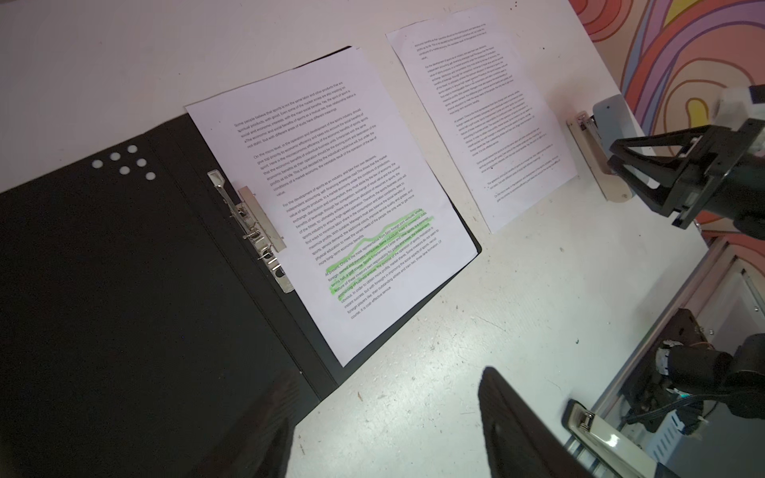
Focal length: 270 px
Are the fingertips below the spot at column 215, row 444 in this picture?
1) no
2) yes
1
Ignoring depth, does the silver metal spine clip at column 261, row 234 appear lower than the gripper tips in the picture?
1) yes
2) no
2
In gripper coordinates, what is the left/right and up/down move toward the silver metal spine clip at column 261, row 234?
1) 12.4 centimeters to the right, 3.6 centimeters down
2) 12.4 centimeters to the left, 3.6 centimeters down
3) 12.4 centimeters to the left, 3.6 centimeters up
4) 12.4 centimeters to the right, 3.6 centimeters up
2
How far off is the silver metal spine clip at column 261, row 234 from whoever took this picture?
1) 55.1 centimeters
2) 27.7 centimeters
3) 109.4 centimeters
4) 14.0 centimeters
2
